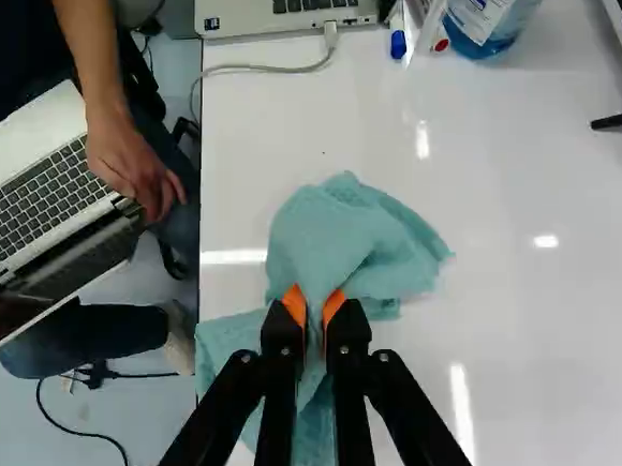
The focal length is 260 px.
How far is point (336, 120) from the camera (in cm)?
28.6
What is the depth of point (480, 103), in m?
0.287
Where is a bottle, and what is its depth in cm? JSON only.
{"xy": [488, 13], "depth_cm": 24.9}
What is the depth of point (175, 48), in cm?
120.3
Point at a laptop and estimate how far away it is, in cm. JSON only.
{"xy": [231, 8], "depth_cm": 30.2}
